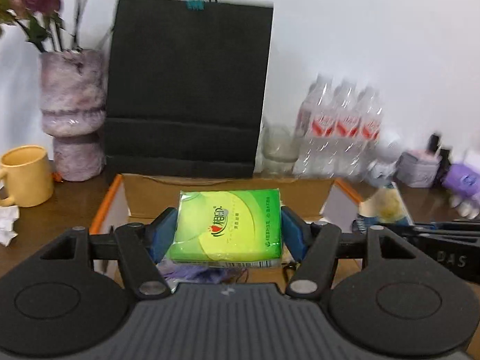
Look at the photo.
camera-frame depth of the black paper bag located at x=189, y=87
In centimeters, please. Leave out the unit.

39

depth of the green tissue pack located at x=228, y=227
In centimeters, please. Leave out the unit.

13

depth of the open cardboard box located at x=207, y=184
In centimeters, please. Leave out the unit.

36

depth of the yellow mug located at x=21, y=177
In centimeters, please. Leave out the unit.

31

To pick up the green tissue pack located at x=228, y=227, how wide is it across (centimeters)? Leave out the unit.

5

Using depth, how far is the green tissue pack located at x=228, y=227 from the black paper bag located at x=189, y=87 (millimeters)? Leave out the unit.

306

